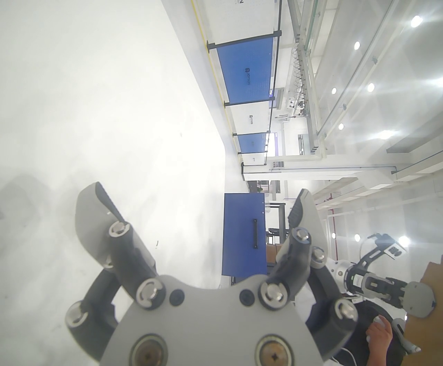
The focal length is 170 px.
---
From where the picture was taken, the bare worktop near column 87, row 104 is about 5.7 inches away.
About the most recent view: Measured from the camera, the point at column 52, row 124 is 4.6 inches away.
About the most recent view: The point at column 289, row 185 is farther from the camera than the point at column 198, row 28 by 193.9 inches.
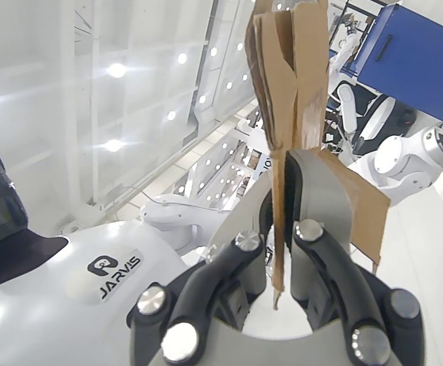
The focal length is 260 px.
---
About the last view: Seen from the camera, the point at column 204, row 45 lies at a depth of 224.2 inches.
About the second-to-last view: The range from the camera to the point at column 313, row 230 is 3.5 inches.
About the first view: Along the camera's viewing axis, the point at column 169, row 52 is 11.4 inches out.
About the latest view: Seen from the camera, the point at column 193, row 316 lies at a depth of 2.7 inches.
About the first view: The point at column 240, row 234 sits 31.3 inches from the camera.
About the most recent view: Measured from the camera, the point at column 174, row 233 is 23.0 inches away.
